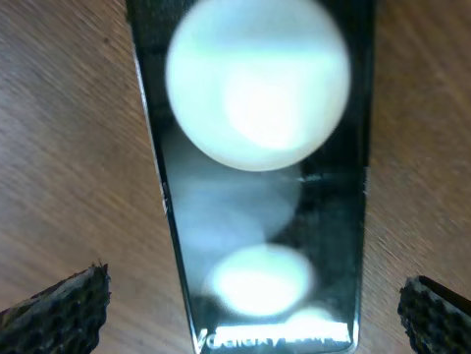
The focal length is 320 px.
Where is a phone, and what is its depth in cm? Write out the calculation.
Location: (266, 225)
Edge pixels: (160, 177), (367, 177)
Apparent span = 367 - 160 = 207 px
Physical span: about 7.2 cm
Depth = focal length * physical span / apparent span = 320 * 7.2 / 207 = 11.1 cm
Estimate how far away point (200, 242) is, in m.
0.117
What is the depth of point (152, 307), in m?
0.137
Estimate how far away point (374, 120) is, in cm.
11.3
